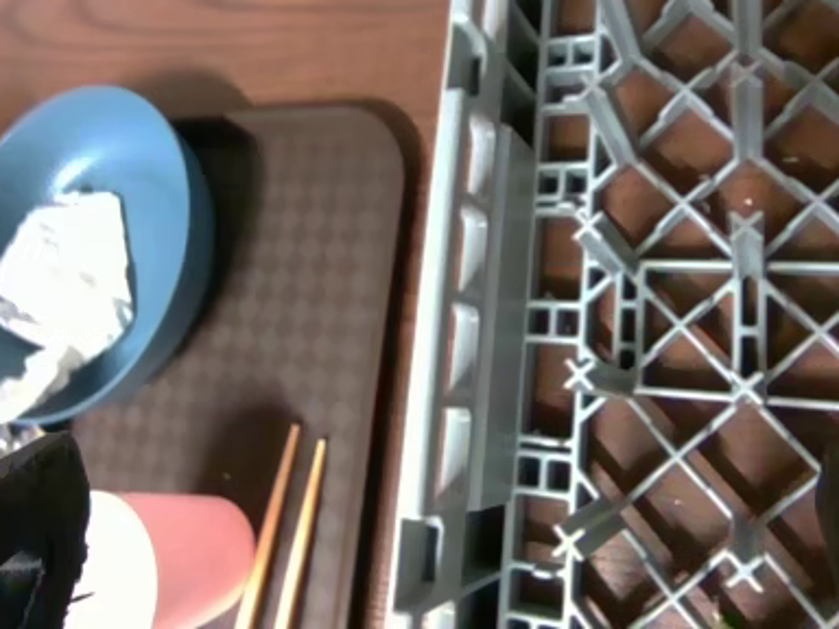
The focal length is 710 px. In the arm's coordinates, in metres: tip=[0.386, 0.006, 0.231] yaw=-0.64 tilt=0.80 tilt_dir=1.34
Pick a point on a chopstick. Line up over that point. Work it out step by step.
Chopstick: at (317, 468)
Going straight down, the gripper lands at: (665, 458)
Gap right in the image ≈ -0.175 m
Gap up in the image ≈ -0.007 m
Image right, in the arm's axes = (cos(yaw), sin(yaw)) = (cos(-0.64), sin(-0.64)) = (0.802, -0.597)
Image up, in the arm's axes = (-sin(yaw), cos(yaw)) = (0.597, 0.802)
Move = gap right · image right + gap up · image up = -0.175 · (0.802, -0.597) + (-0.007) · (0.597, 0.802) = (-0.145, 0.099) m
Target = tip + move = (0.386, 0.006) + (-0.145, 0.099) = (0.241, 0.105) m
Distance to move = √((-0.145)² + 0.099²) = 0.176 m
Lined up before the move (within 0.02 m)? 0.176 ≥ 0.02, so no
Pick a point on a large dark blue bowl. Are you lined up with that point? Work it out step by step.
Large dark blue bowl: at (95, 140)
Going straight down, the gripper lands at: (665, 458)
Gap right in the image ≈ -0.346 m
Gap up in the image ≈ 0.195 m
Image right, in the arm's axes = (cos(yaw), sin(yaw)) = (cos(-0.64), sin(-0.64)) = (0.802, -0.597)
Image up, in the arm's axes = (-sin(yaw), cos(yaw)) = (0.597, 0.802)
Move = gap right · image right + gap up · image up = -0.346 · (0.802, -0.597) + 0.195 · (0.597, 0.802) = (-0.161, 0.363) m
Target = tip + move = (0.386, 0.006) + (-0.161, 0.363) = (0.225, 0.369) m
Distance to move = √((-0.161)² + 0.363²) = 0.397 m
Lined up (within 0.02 m)? 0.397 ≥ 0.02, so no
